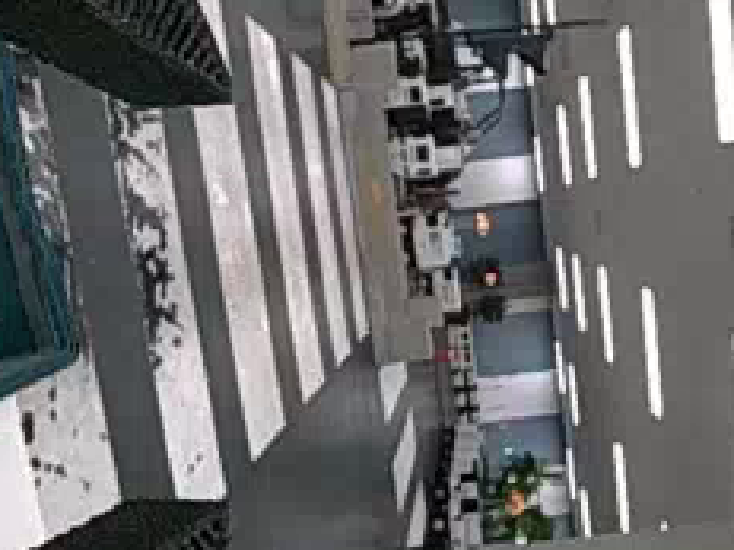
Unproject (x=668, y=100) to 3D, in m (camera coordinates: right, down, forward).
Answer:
(2.255, -1.321, 4.912)

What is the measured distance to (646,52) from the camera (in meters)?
5.367

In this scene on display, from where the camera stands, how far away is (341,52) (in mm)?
6257

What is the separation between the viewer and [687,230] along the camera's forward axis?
4748mm

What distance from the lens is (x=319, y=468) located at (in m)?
4.297

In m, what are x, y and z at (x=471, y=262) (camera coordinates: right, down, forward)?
(1.831, -0.217, 11.828)

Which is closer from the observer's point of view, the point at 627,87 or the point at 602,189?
the point at 627,87

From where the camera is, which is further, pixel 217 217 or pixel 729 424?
pixel 729 424

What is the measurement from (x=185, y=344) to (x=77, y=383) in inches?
27.93

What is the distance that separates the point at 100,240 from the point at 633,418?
21.022 ft

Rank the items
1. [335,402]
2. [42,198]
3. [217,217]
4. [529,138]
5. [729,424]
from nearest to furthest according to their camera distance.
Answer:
[42,198], [217,217], [729,424], [335,402], [529,138]

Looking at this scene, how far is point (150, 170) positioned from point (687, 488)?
15.930 feet

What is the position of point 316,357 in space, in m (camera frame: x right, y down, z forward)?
(-0.309, 0.538, 4.560)

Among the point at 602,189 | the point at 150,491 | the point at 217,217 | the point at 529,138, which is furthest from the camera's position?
the point at 529,138

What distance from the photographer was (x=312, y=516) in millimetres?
4084

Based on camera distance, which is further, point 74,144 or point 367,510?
point 367,510

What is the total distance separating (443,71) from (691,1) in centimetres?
568.1

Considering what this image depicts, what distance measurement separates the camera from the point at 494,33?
20.182 ft

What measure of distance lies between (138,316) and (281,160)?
2.117 meters

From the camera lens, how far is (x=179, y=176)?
290.2 cm

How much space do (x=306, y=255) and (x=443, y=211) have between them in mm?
5058

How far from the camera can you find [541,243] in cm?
1158.7

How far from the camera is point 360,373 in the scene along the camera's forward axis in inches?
234.11
